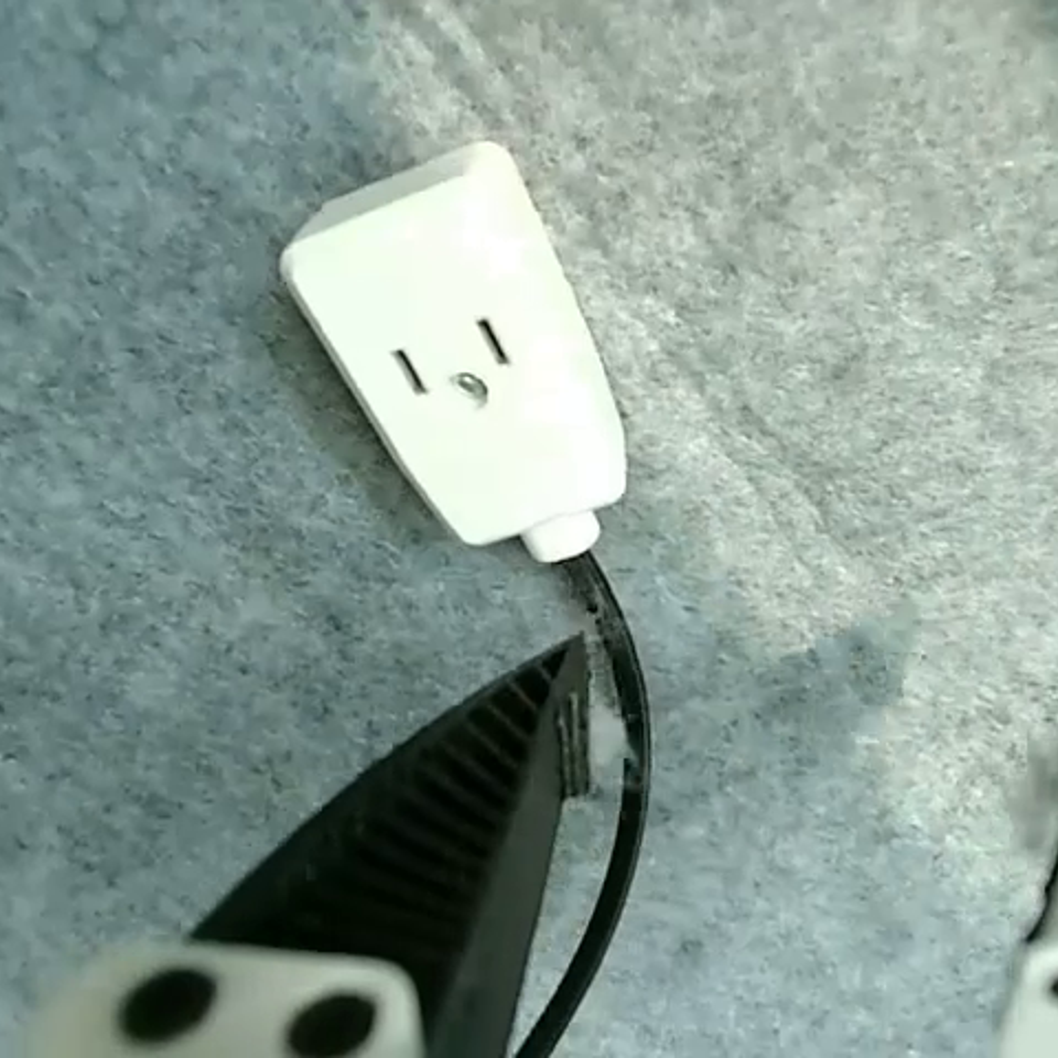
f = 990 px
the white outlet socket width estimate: 3.2 cm
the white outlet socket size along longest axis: 5.8 cm
